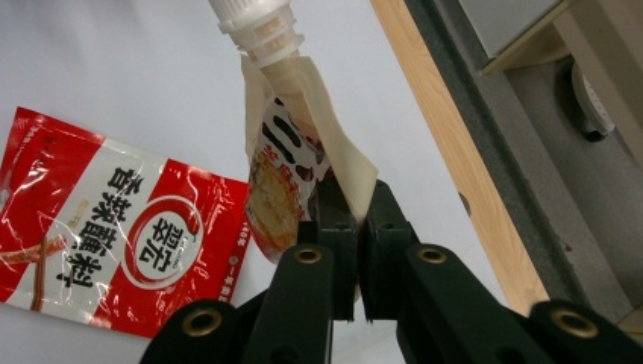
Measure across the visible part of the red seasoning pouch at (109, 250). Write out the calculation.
Physical size ~ 15.4 cm
Opposite edges: (88, 322), (140, 151)
Size in the image = sqrt((140 - 88)**2 + (322 - 151)**2) = 179 px
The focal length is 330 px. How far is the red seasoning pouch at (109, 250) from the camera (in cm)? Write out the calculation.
Depth = focal length * physical size / size in the image = 330 * 15.4 / 179 = 28.4 cm
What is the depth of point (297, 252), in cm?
7.1
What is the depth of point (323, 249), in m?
0.072
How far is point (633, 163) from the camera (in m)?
1.576
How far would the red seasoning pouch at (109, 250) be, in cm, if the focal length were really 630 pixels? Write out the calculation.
Depth = focal length * physical size / size in the image = 630 * 15.4 / 179 = 54.2 cm
